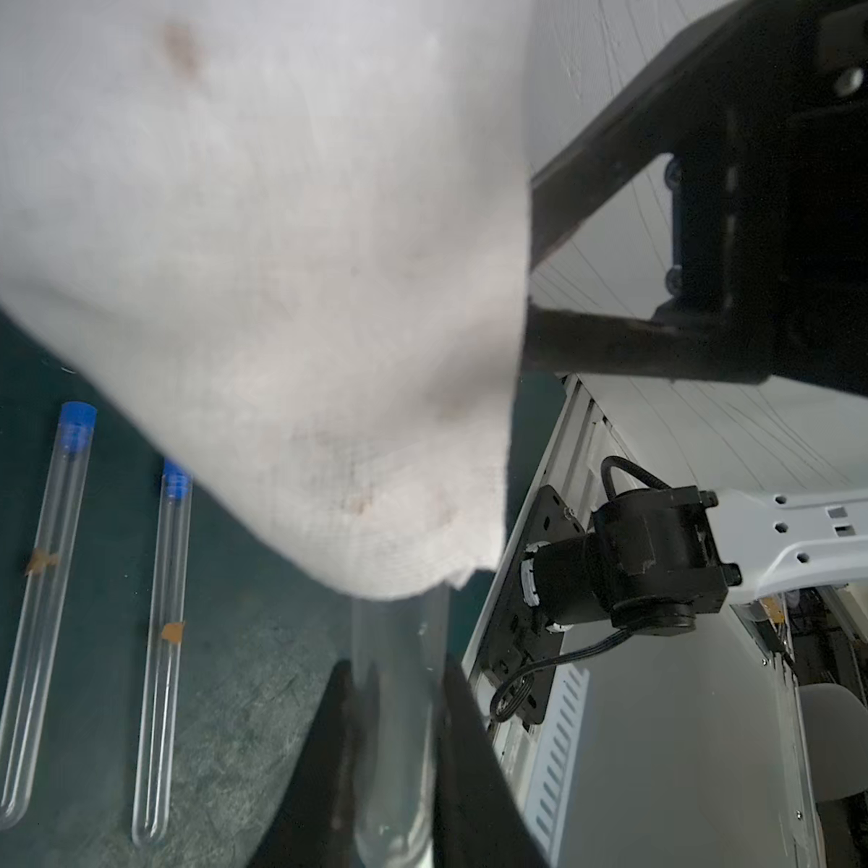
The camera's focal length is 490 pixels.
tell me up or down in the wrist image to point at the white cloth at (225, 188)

up

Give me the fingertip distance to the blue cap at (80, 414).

about 21 cm

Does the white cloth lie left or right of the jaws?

left

